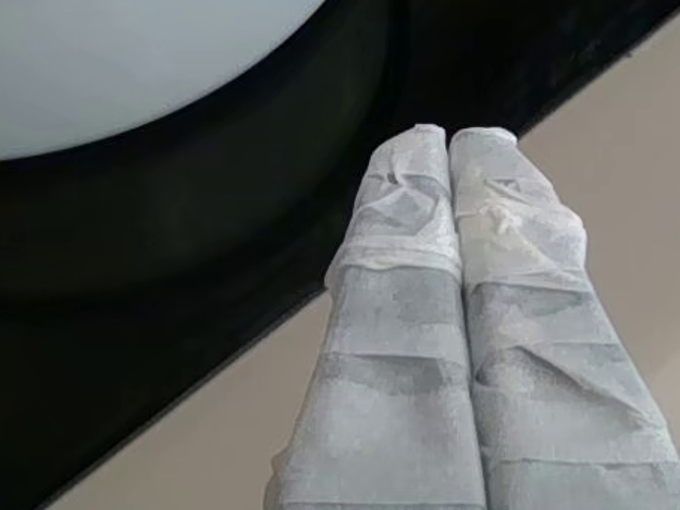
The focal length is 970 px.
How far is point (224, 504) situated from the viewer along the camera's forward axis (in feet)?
1.013

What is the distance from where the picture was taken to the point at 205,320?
0.336 m

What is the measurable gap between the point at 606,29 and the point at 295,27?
0.414 feet

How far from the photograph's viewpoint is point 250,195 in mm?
362

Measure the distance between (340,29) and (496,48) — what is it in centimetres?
6.4

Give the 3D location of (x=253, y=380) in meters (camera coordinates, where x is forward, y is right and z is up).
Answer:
(0.328, -0.029, -0.042)

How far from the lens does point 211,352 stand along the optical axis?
1.081 ft

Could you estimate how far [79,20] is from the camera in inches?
11.61

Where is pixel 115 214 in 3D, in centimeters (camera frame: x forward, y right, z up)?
(36.1, -8.2, 1.5)

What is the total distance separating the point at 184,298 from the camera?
0.340 m

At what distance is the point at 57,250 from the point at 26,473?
0.268 ft

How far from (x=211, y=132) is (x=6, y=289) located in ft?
0.311

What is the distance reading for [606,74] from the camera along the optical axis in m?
0.375

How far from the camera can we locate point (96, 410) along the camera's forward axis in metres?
0.322

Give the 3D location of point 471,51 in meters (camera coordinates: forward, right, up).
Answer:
(0.385, 0.053, 0.082)

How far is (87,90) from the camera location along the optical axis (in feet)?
1.074
